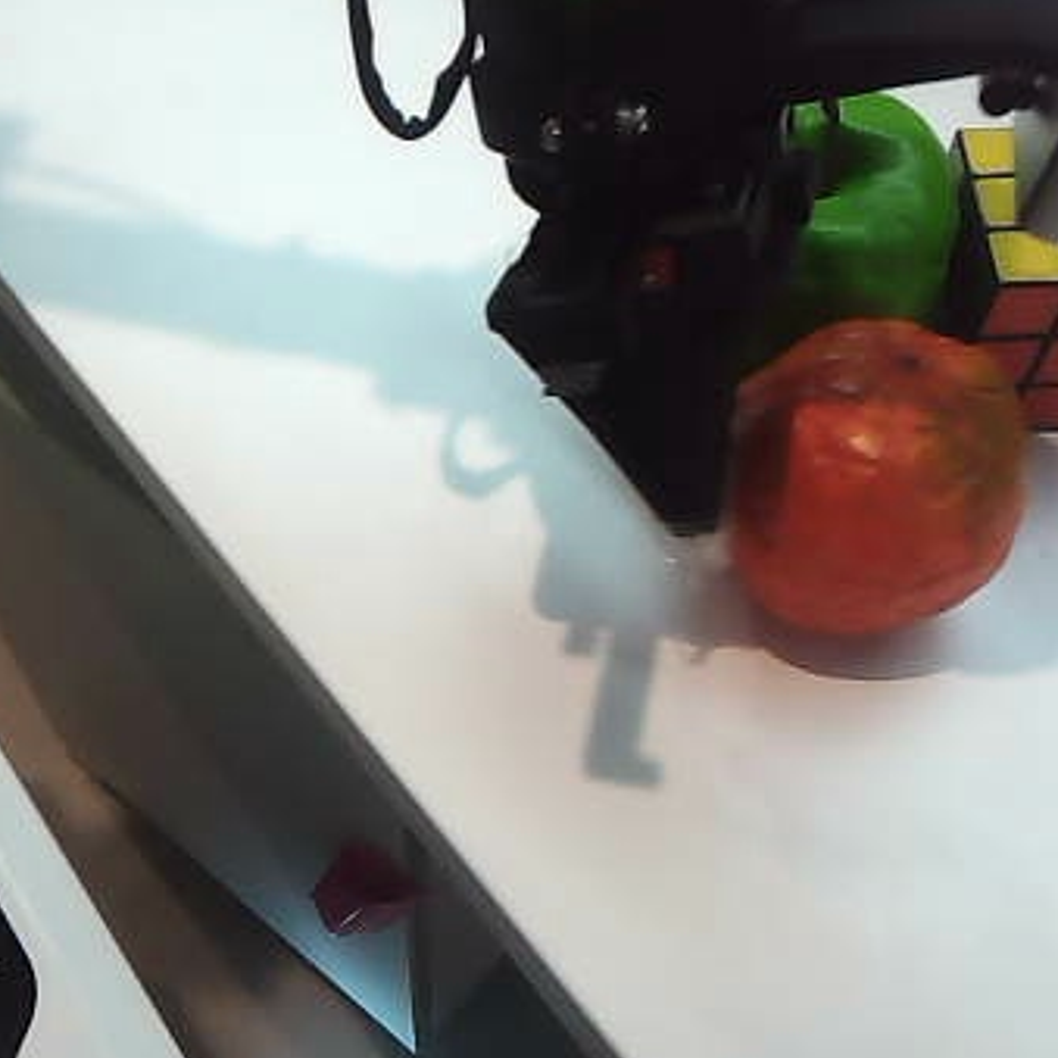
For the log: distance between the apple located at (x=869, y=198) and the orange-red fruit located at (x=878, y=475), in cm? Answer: 8.2 cm.
